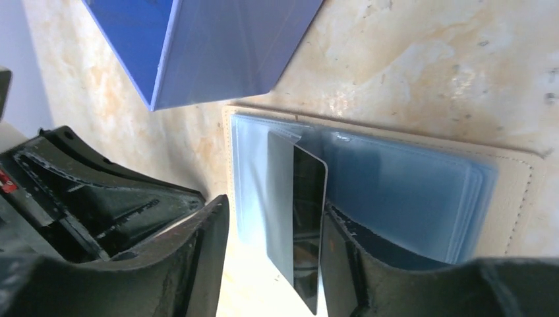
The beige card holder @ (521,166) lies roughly 4.1 inches from the fingertips.
